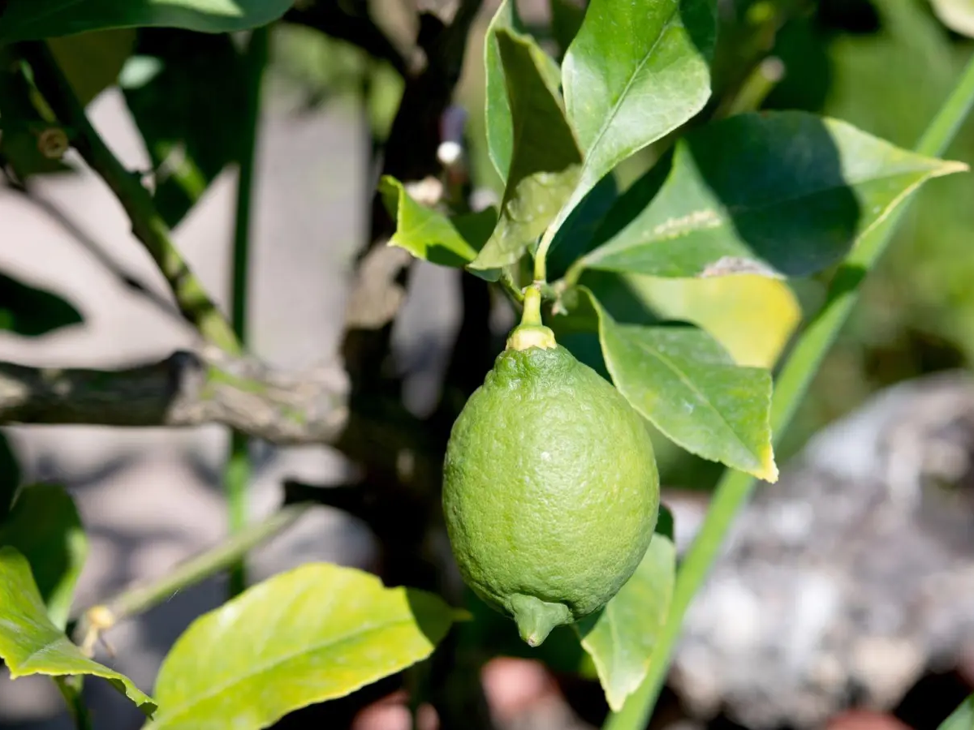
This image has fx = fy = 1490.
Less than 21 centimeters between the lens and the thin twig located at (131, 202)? no
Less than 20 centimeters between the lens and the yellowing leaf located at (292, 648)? no
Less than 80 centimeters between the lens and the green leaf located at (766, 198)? yes
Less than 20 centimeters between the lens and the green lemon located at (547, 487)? no
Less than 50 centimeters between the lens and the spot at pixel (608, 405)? yes
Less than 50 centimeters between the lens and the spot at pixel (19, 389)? yes
